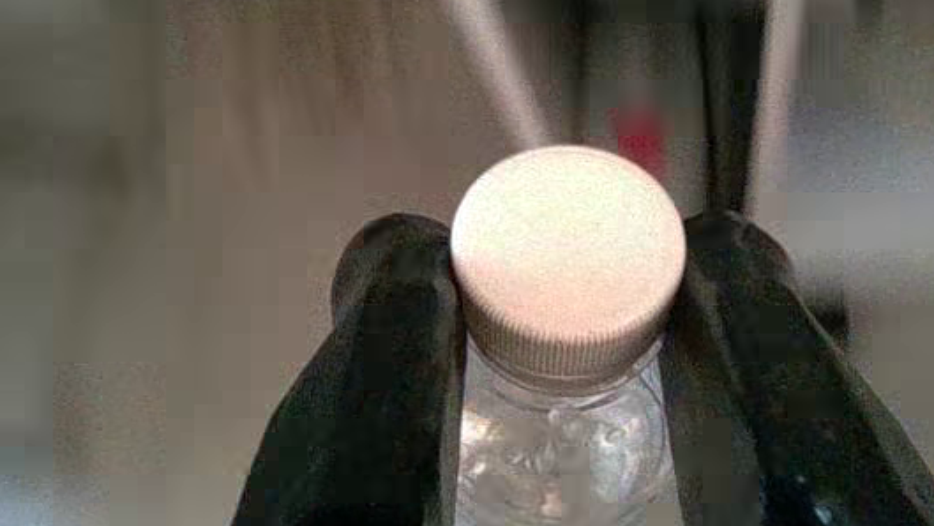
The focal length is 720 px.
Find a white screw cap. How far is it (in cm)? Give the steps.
Location: (565, 239)
Endpoints: (567, 147), (567, 392)
Size in pixels = 392 − 147 = 245 px
Real size ≈ 3.1 cm
Depth = focal length × real size / size in pixels = 720 × 3.1 / 245 = 9.1 cm
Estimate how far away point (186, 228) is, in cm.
94.4
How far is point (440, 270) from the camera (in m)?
0.082
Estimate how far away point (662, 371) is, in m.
0.095
